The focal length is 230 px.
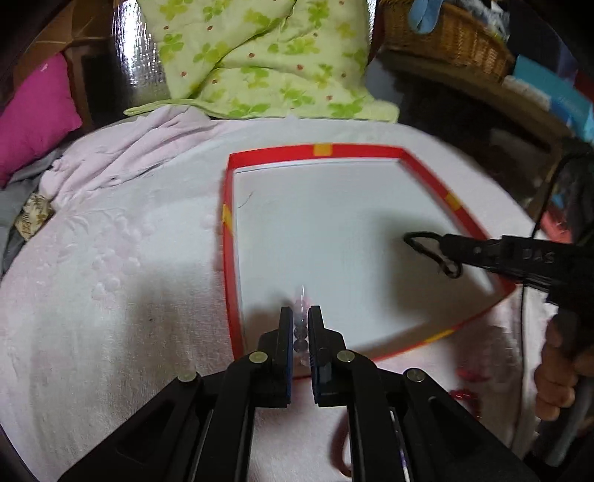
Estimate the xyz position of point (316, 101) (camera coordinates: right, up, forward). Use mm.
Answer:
(59, 459, 568)

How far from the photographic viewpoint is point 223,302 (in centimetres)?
17.2

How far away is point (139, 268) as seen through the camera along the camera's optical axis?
0.186 m

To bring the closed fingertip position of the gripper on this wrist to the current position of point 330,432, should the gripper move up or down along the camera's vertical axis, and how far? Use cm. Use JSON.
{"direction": "down", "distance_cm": 7.8}

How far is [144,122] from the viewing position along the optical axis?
1.078ft

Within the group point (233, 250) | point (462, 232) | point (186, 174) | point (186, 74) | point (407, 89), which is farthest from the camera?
point (407, 89)

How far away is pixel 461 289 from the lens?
17.6 cm

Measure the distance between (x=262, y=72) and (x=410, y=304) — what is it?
0.741 meters

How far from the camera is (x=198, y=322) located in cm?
16.0

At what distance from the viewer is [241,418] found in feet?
0.160

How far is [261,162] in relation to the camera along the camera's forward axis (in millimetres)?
284

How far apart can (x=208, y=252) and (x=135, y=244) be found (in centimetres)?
9.4

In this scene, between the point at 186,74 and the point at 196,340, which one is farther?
the point at 186,74

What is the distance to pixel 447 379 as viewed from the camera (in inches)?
4.98

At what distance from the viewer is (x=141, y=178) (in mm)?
317

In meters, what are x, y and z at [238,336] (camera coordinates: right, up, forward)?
(-0.037, -0.052, 0.135)

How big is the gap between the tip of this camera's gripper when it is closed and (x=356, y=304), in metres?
0.057

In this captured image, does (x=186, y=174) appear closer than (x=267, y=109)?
Yes

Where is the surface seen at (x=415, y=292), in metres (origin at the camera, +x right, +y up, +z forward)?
(0.101, -0.032, 0.172)

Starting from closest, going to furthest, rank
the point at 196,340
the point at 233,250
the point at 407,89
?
the point at 196,340, the point at 233,250, the point at 407,89

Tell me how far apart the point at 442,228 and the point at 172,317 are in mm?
292

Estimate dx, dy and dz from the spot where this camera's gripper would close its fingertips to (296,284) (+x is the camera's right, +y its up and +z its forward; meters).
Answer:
(0.000, 0.012, 0.045)

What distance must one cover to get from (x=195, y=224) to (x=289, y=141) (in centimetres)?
25.1

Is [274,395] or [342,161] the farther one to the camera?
[342,161]

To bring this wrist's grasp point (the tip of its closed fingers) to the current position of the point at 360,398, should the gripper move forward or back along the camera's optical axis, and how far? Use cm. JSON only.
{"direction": "back", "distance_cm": 7.5}

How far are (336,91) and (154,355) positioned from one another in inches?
30.98

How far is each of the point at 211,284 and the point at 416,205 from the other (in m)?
0.248
